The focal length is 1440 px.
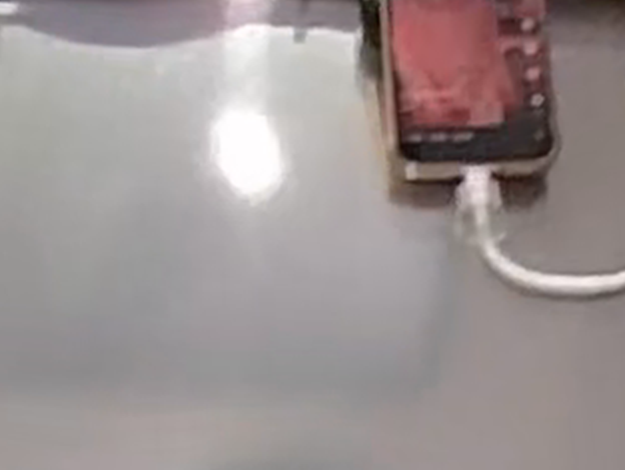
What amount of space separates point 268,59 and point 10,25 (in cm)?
13.4

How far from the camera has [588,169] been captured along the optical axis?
2.225ft

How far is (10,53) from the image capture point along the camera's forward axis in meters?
0.703

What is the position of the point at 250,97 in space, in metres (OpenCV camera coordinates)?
(-0.031, -0.068, 0.712)

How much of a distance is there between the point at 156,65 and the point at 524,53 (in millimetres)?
177

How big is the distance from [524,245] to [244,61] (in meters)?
0.173

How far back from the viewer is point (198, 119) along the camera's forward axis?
2.309 feet

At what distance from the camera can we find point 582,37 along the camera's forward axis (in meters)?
0.721

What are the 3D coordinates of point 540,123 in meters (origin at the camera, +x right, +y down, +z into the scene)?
(0.100, -0.050, 0.654)

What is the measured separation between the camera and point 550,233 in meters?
0.651

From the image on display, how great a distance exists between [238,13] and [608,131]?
0.636 feet

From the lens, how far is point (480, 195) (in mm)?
648

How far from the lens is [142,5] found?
2.513ft

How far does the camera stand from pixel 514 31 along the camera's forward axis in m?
0.682

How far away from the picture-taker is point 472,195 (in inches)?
25.59

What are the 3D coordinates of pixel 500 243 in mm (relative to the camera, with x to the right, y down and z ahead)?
(81, 3, 645)
